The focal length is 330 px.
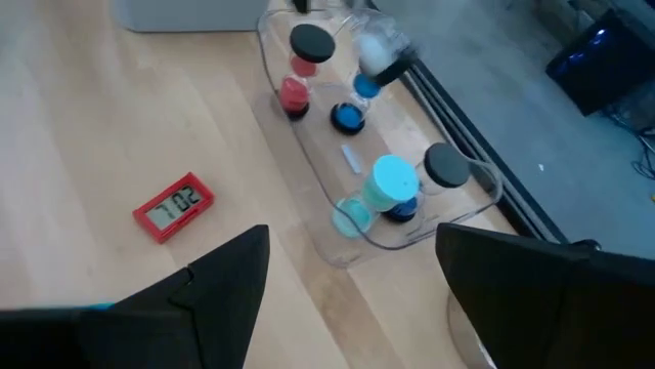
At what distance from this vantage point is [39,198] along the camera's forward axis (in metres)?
0.280

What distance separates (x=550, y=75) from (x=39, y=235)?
2955 millimetres

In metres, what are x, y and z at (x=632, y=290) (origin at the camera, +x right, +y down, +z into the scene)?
(0.044, 0.015, 0.047)

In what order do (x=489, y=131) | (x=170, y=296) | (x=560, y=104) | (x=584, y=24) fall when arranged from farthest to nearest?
(x=584, y=24) → (x=560, y=104) → (x=489, y=131) → (x=170, y=296)

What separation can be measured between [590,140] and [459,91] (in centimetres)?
101.5

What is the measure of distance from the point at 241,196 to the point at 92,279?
0.141m

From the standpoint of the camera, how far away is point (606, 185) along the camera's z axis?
6.614 ft

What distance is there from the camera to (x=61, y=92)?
32.7 cm

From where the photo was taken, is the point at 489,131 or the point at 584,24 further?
the point at 584,24

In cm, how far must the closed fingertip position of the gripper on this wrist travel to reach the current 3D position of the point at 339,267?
23.8

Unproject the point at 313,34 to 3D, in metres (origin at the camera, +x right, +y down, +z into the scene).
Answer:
(-0.013, -0.148, 0.331)

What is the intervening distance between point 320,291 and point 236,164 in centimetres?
15.7

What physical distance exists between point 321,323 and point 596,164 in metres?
2.471

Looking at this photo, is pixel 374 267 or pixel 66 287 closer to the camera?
pixel 66 287

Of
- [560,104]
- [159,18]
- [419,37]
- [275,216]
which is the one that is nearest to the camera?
[275,216]

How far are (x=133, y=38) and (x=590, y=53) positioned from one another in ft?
8.999

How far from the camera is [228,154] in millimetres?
356

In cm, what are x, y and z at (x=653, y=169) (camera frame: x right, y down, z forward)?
(224.0, -9.2, 225.9)

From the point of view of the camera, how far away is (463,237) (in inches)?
3.55

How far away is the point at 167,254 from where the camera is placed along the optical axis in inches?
11.49

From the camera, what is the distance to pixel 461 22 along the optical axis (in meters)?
2.352

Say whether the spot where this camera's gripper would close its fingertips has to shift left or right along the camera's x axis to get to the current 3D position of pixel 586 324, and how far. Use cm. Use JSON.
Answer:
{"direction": "right", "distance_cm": 3.2}

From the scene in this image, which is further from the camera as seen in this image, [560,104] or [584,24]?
[584,24]

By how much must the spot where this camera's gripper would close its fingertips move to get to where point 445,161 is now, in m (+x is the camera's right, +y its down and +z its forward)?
(0.100, -0.039, 0.198)

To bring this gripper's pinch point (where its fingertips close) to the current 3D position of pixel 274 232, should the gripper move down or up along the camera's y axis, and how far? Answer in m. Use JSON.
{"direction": "down", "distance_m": 0.030}

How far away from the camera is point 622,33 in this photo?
2.016 meters

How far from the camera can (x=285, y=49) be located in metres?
0.455
